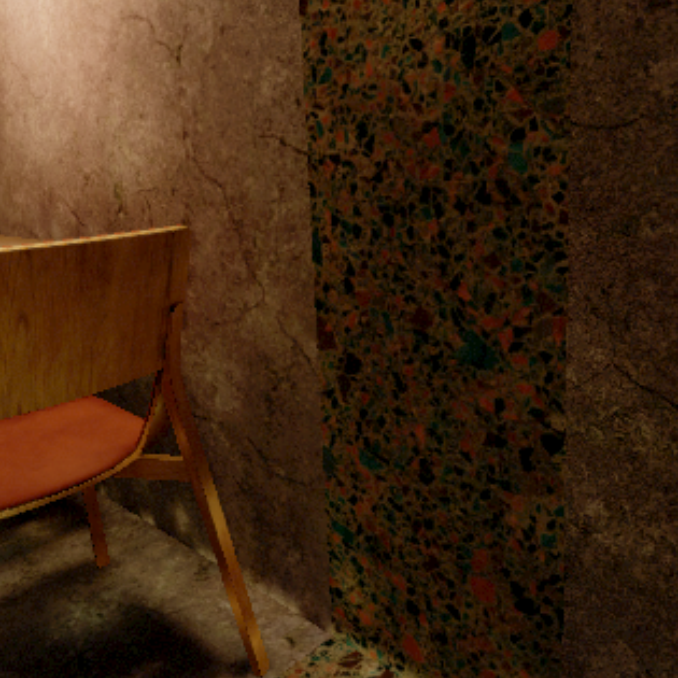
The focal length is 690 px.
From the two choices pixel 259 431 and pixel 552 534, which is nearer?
pixel 552 534

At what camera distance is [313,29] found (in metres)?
1.13

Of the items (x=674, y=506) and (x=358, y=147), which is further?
(x=358, y=147)

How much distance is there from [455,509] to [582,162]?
1.94 ft

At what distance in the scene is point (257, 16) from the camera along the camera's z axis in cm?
122

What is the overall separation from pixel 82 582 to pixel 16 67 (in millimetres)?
1412

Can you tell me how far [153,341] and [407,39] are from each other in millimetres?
642

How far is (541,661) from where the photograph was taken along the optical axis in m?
1.09

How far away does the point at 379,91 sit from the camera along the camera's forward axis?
106 cm

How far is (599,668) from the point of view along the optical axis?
102cm

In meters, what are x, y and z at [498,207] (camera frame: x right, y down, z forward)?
(0.23, -0.19, 0.96)

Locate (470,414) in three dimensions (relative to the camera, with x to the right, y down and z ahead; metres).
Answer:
(0.21, 0.11, 1.08)

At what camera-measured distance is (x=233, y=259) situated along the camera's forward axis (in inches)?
56.2

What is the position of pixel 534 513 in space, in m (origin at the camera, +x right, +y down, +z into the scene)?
(0.29, 0.25, 1.04)

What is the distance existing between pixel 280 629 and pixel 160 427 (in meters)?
0.52

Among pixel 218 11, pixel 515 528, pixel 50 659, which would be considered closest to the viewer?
pixel 515 528

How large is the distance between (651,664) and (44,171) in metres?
1.86

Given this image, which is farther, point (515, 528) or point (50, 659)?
point (50, 659)

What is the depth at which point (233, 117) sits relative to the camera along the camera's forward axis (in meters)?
1.33

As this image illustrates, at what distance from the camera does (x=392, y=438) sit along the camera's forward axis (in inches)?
47.7

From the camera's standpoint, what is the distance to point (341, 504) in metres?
1.35

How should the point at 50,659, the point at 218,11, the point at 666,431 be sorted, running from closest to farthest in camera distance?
the point at 666,431
the point at 218,11
the point at 50,659

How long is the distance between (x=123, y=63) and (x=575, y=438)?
1.28 meters
